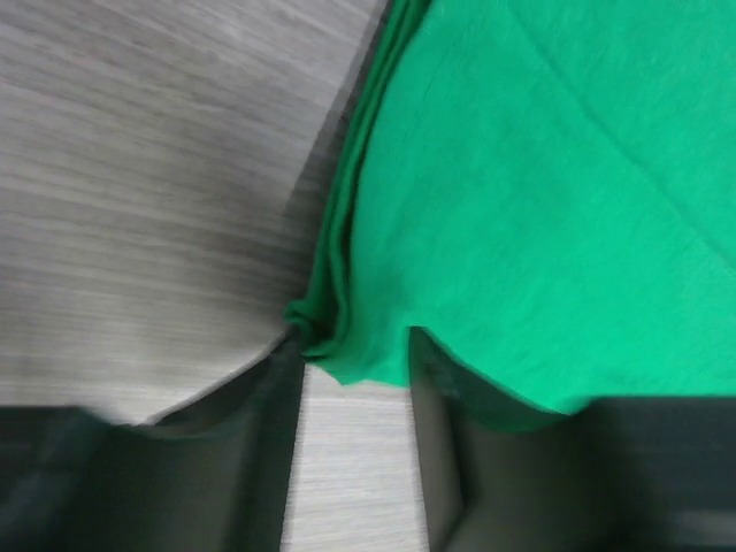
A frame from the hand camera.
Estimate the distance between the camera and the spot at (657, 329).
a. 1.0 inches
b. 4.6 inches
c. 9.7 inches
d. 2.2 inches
c
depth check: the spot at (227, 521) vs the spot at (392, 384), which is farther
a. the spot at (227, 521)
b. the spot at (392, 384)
b
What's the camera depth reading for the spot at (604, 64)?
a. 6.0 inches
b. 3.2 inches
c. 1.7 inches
a
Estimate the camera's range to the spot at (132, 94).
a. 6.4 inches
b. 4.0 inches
b
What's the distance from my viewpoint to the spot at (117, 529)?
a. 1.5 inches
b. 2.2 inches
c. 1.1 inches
a
